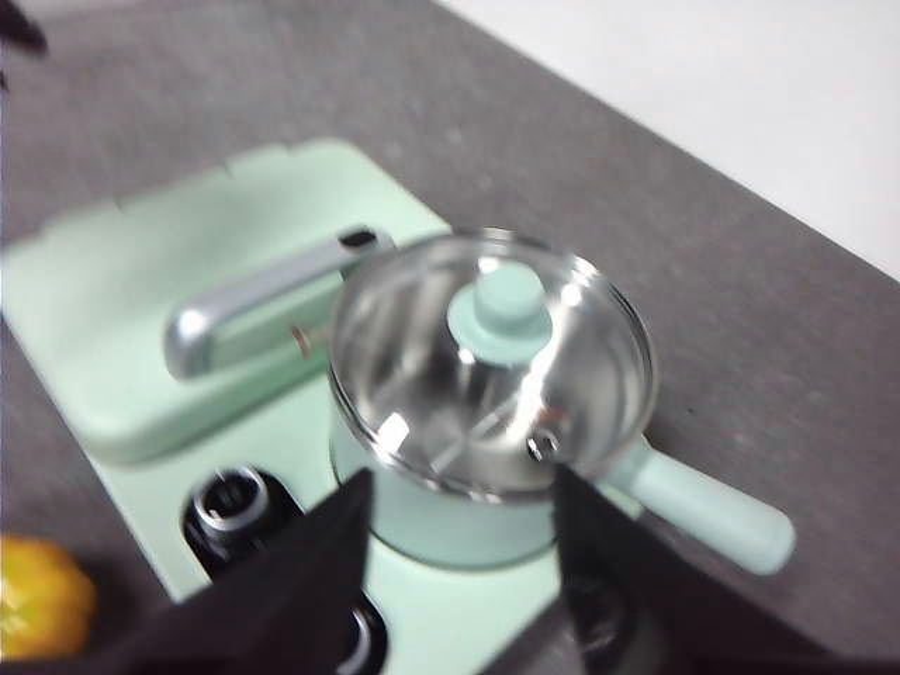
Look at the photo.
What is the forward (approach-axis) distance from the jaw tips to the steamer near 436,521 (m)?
0.131m
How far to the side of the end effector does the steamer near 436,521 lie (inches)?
0.5in to the left
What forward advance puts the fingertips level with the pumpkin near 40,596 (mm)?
126mm
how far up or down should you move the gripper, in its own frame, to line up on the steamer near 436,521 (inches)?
4.3in down
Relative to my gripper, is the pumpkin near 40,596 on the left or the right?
Left
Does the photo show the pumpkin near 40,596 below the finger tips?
Yes
